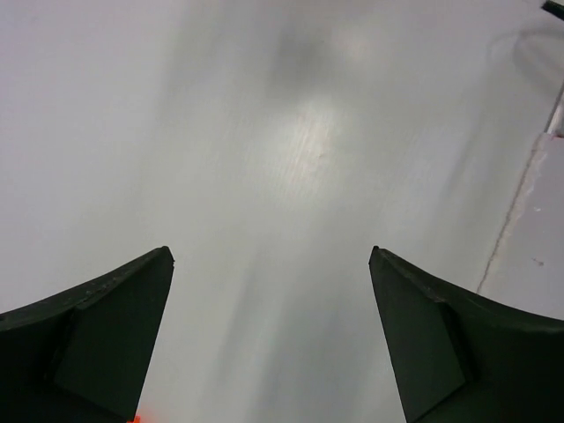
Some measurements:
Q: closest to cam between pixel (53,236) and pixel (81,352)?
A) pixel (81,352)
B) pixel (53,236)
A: A
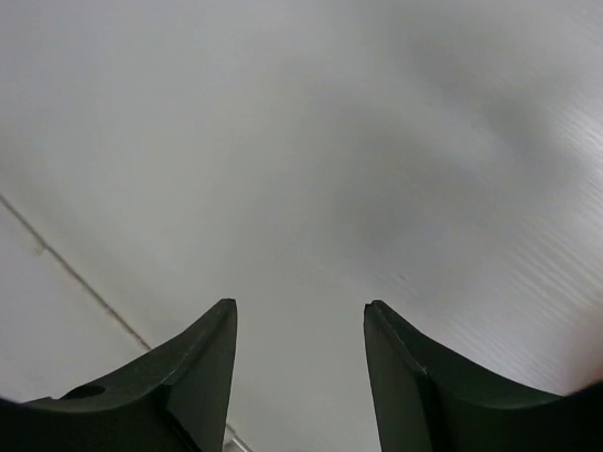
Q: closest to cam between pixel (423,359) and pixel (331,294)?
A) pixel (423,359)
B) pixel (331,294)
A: A
